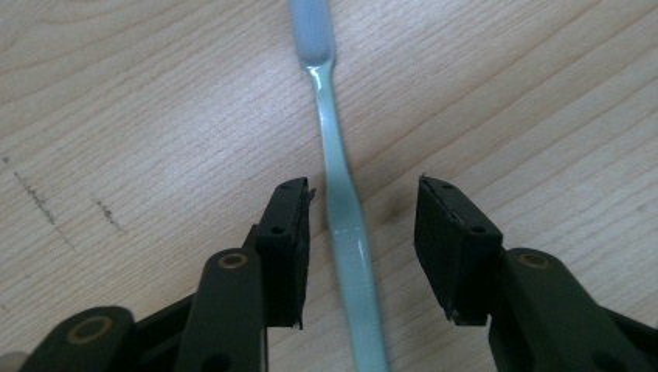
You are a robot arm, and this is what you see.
the depth at the pale green toothbrush @ (342, 199), in millimeters? Leave out the unit.
Answer:
118
the depth at the spot at pixel (582, 254), in millimeters? Leave out the unit.
Answer:
119
the depth at the spot at pixel (543, 217), in millimeters? Leave out the unit.
Answer:
118
the depth at the spot at pixel (633, 234), in millimeters? Leave out the unit.
Answer:
117
the depth at the spot at pixel (545, 216), in millimeters? Leave out the unit.
Answer:
118
the depth at the spot at pixel (439, 95), in millimeters? Leave out the unit.
Answer:
113
I'm wondering how far the spot at pixel (582, 254) is from the pale green toothbrush @ (342, 199). Use millimeters. Leave out the unit.
Answer:
88
How far are the spot at pixel (137, 16) and the spot at pixel (228, 202) from each other, in millimeters? Leave out the unit.
Answer:
71
